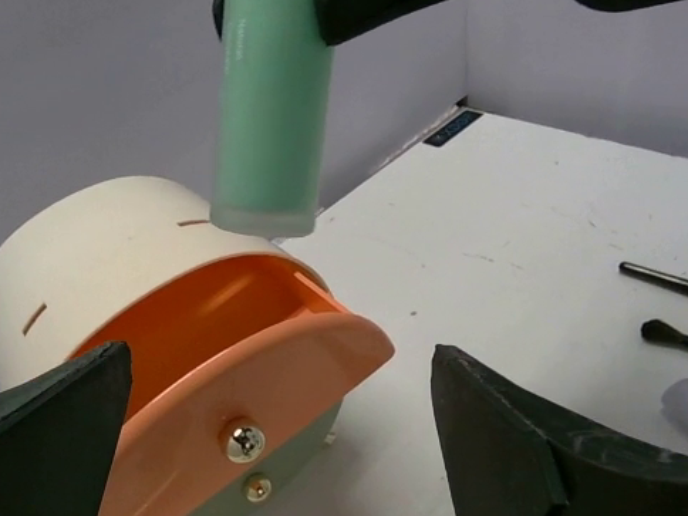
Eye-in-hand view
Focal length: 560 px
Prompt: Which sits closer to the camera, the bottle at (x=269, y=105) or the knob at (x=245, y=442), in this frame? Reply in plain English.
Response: The bottle sits closer.

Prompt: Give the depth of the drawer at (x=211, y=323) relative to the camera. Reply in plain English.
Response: Roughly 0.387 m from the viewpoint.

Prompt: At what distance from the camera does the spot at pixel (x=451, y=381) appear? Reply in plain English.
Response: Estimated at 0.130 m.

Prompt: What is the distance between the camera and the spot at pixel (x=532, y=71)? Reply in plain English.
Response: The spot at pixel (x=532, y=71) sits about 0.852 m away.

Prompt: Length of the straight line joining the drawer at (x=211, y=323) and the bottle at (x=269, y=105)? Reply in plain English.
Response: About 0.267 m.

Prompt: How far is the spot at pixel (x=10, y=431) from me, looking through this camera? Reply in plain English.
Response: About 0.084 m.

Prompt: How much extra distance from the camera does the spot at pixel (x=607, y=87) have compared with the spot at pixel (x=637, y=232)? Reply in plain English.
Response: Something like 0.155 m.

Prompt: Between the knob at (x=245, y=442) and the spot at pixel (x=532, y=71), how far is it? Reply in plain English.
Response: About 0.760 m.

